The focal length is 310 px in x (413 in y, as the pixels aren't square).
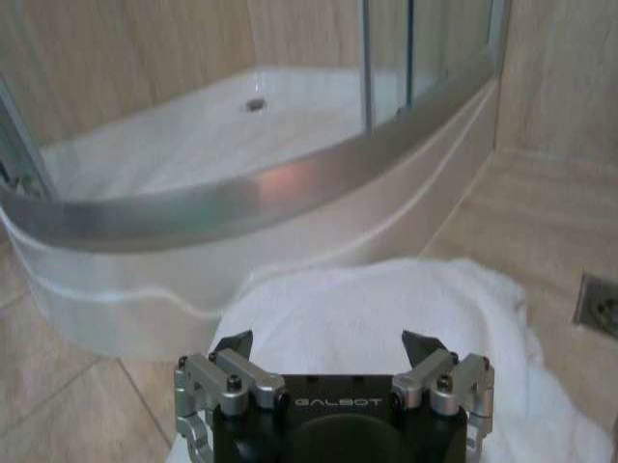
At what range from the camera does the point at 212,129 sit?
84.8cm

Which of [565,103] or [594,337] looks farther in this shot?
[565,103]

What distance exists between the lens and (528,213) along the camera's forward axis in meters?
0.598

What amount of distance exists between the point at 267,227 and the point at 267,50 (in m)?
0.889

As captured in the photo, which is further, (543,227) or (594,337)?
(543,227)

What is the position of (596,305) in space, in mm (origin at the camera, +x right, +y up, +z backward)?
(410, -75, -445)

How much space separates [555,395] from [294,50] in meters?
1.001

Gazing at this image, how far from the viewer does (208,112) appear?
938 mm

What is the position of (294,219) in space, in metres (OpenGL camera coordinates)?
(-0.019, 0.015, -0.390)

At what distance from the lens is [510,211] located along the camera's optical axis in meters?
0.609

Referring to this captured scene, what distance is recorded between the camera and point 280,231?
389mm

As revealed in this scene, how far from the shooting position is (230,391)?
0.388ft

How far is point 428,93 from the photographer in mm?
480

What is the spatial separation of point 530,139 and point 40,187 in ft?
3.163

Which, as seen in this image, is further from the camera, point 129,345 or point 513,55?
point 513,55

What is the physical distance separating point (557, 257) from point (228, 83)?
0.960 meters

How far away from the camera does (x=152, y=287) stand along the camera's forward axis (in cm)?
41.1
